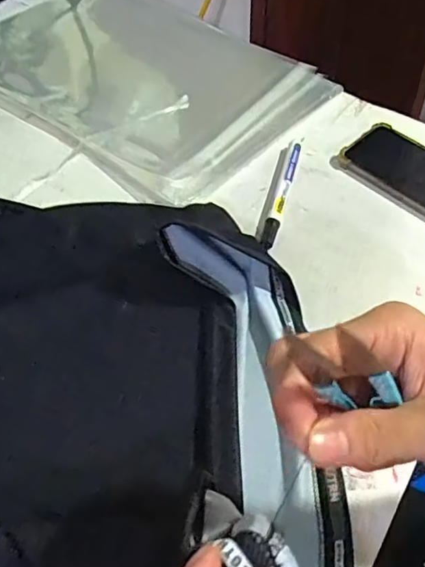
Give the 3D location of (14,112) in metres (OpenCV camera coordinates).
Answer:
(-0.204, -0.183, 0.599)

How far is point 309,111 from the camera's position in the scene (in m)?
0.583

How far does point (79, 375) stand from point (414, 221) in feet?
1.048

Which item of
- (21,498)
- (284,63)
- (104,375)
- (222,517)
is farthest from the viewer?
(284,63)

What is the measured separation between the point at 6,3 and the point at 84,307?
0.481 m

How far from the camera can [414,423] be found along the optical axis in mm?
196

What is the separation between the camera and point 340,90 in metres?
0.594

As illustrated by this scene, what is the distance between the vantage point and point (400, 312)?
225 mm

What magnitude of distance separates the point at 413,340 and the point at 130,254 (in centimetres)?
30.8

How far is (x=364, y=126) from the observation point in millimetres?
583

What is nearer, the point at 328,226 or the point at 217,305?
the point at 217,305

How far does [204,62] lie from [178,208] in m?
0.332

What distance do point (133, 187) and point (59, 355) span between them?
0.582ft

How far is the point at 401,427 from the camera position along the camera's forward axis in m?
0.196

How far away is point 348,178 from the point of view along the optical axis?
1.740ft

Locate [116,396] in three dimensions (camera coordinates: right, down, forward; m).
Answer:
(-0.067, 0.081, 0.419)

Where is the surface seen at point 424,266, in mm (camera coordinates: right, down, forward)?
(189, -16, 462)

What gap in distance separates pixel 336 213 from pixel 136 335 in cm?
21.4

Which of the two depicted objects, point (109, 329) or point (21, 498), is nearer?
point (21, 498)

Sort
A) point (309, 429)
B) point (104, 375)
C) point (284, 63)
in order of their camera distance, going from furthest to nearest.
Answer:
point (284, 63)
point (104, 375)
point (309, 429)

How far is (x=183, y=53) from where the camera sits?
0.736 metres

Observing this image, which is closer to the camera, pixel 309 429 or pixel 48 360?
pixel 309 429

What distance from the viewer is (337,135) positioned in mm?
574
